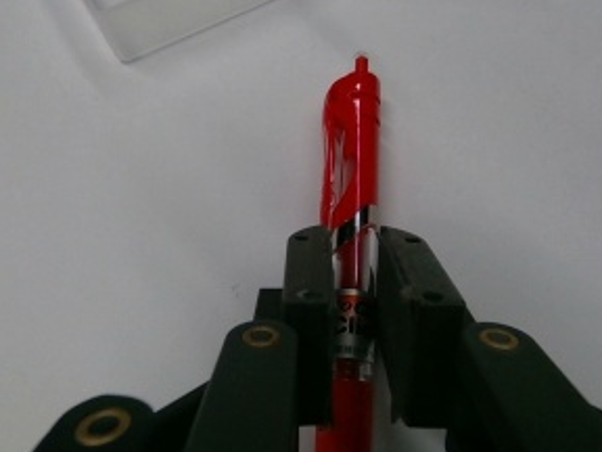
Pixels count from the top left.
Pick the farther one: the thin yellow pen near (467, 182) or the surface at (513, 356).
no thin yellow pen in view
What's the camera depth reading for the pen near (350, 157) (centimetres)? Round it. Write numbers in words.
ten centimetres
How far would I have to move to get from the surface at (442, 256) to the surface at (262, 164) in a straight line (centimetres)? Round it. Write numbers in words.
six centimetres
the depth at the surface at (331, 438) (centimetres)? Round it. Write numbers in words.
eight centimetres
